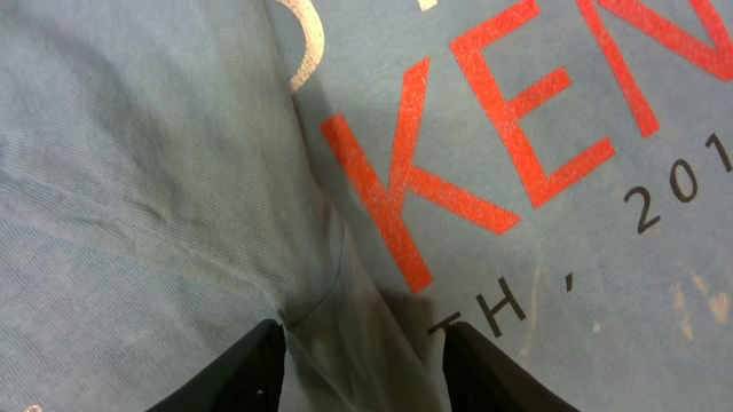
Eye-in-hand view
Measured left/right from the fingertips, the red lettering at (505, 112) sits 0.043 meters right.
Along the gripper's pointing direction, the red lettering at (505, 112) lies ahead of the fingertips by 0.043 meters.
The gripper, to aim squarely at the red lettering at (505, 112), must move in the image up.
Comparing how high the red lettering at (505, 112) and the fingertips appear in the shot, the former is higher.
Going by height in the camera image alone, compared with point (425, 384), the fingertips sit higher.
